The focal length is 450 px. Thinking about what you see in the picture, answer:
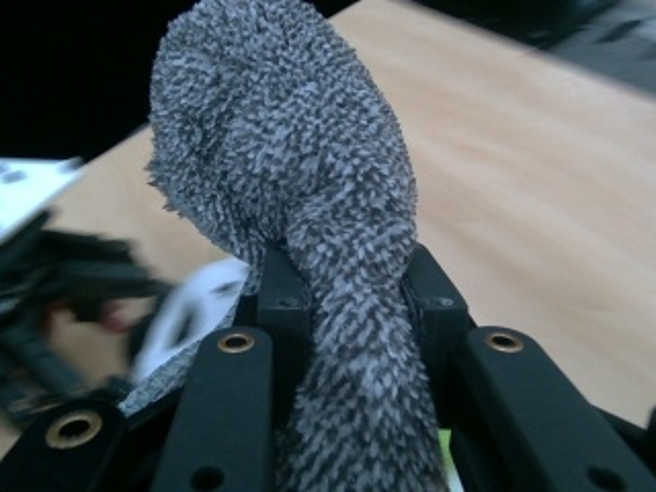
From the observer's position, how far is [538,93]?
1.266ft

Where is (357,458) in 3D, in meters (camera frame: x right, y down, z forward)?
(0.004, 0.031, 0.065)

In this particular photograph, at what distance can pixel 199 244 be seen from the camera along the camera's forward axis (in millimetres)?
346

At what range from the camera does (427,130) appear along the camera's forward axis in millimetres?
379

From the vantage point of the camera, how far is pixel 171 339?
0.686ft

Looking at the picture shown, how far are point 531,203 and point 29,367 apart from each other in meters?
0.316

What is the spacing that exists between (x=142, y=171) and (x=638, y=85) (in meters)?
1.480

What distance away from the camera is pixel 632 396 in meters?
0.240

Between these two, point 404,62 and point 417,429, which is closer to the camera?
point 417,429

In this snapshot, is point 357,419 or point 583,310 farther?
point 583,310

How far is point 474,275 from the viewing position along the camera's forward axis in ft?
0.966

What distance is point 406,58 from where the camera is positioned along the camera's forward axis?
1.458 ft

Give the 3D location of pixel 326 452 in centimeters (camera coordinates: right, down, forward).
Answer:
(0.0, 3.1, 6.7)

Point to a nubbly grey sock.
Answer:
(308, 206)

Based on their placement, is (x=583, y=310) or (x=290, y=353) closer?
(x=290, y=353)

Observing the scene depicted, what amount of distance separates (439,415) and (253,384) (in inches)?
1.42

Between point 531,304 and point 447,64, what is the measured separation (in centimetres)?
25.7

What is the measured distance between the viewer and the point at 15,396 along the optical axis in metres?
0.182
